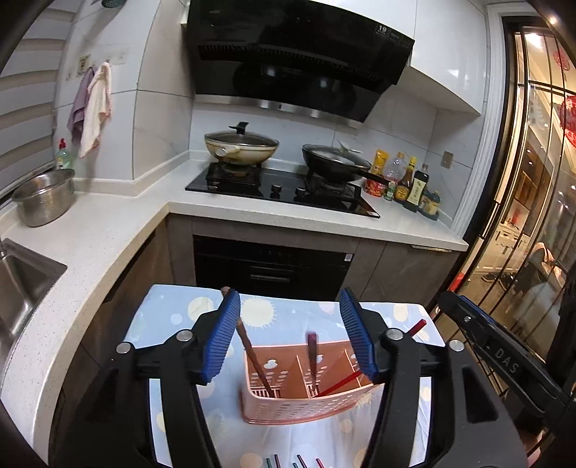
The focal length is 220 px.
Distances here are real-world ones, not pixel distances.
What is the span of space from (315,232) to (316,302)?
0.342 m

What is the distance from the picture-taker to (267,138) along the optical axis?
88.2 cm

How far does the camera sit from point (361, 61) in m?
0.646

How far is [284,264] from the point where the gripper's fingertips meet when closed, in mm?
681

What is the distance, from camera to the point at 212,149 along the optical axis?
789 mm

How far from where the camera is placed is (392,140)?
1.147 metres

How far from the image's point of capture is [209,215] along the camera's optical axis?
0.667 meters

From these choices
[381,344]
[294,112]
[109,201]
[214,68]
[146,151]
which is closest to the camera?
[381,344]

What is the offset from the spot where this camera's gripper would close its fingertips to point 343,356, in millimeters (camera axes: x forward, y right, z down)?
(110, 69, 119)

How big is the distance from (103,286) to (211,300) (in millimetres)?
228

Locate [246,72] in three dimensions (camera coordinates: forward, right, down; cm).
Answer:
(80.3, -19.1, -73.8)

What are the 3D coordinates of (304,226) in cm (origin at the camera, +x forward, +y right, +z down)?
(71.5, 5.2, -2.4)

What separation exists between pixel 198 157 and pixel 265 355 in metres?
1.156

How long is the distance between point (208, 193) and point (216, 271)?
11.55 inches

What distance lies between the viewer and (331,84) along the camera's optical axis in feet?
2.784

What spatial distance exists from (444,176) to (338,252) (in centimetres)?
86.2

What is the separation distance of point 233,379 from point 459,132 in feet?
4.758

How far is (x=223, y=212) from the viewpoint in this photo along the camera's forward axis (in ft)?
2.191

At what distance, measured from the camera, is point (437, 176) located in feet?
3.572

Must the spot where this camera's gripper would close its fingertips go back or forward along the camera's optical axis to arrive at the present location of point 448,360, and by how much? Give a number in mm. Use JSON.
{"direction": "back", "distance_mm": 72}

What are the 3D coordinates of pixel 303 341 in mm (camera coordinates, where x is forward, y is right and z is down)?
(368, 27, 196)

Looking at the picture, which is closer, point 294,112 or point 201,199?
point 201,199

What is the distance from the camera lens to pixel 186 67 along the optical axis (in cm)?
71.0

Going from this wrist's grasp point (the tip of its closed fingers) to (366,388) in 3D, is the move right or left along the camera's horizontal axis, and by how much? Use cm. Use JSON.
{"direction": "right", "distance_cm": 8.4}

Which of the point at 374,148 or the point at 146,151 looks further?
the point at 374,148

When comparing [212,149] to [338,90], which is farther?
[338,90]

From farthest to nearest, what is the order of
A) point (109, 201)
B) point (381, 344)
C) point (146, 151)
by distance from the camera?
point (146, 151) > point (109, 201) > point (381, 344)
